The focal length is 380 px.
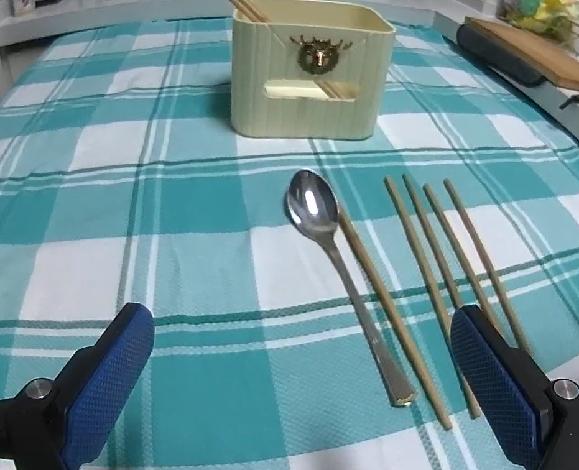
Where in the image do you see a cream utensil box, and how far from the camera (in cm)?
(313, 73), 33.9 cm

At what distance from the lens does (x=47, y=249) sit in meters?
0.26

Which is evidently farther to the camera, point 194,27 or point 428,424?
point 194,27

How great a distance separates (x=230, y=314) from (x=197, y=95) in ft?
1.03

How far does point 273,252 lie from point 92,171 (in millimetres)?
198

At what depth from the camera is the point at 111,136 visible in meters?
0.37

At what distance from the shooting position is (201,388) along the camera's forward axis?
0.20 metres

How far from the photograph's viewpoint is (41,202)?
0.973 ft

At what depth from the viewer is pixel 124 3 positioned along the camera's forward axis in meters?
0.62

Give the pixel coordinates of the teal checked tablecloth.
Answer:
(86,188)

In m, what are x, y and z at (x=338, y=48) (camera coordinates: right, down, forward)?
(0.044, -0.171, 0.321)

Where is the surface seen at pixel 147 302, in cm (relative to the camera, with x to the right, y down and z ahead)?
(-9.5, 4.6, 24.2)

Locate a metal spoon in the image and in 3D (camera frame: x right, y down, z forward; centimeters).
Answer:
(334, 263), at (3.3, 2.1, 27.8)

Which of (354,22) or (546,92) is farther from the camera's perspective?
(546,92)

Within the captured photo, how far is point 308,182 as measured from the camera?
0.30m

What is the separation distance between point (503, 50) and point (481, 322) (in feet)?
2.21

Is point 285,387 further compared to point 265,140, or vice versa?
point 265,140

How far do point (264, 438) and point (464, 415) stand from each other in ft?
0.39

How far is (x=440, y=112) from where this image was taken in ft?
1.51

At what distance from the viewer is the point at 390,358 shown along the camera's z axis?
22.5cm
